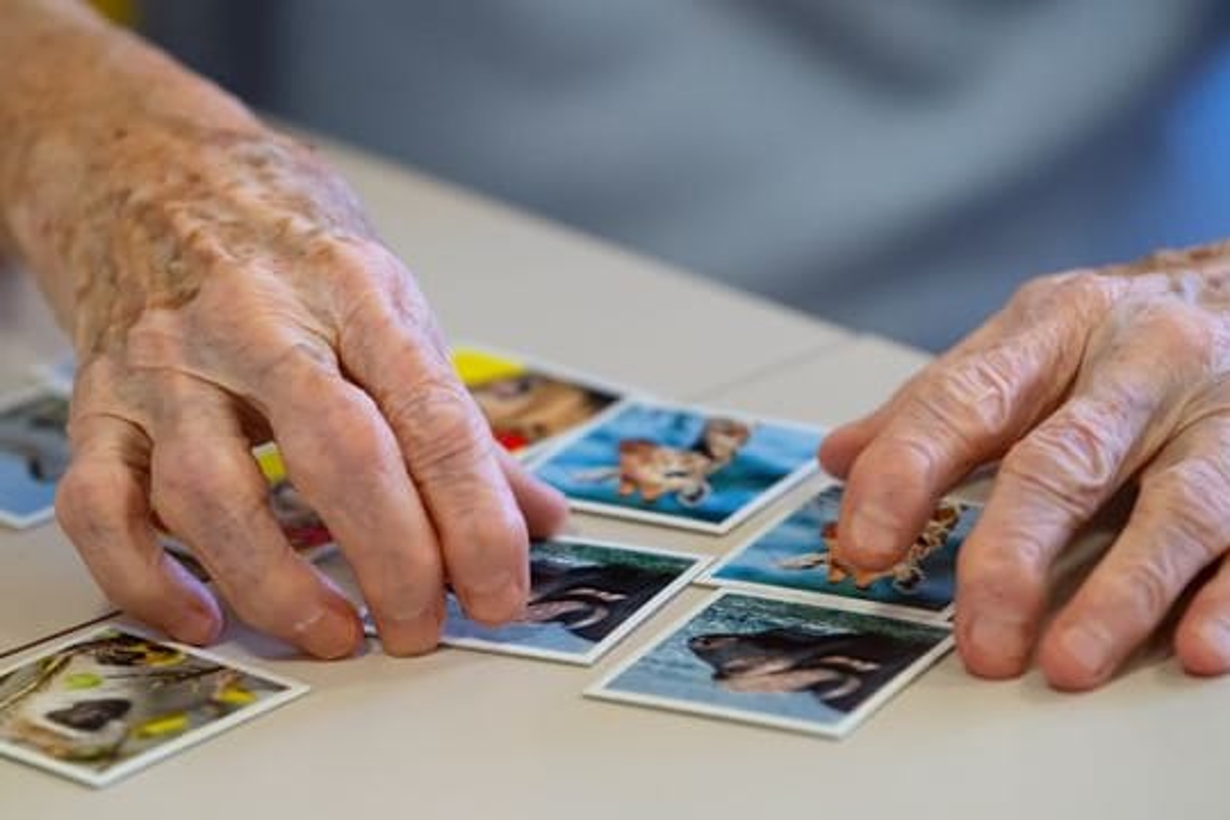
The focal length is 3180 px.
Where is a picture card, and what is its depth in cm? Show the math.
Location: (777, 666)
Edge pixels: (586, 693), (950, 643)
Apparent size = √((950 - 586)² + (693 - 643)²) = 367 px
Physical size ≈ 8.2 cm
Depth = focal length · physical size / apparent size = 3180 · 8.2 / 367 = 71.1 cm
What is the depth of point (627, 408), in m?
0.87
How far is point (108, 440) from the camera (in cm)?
75.1
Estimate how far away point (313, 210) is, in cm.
79.9
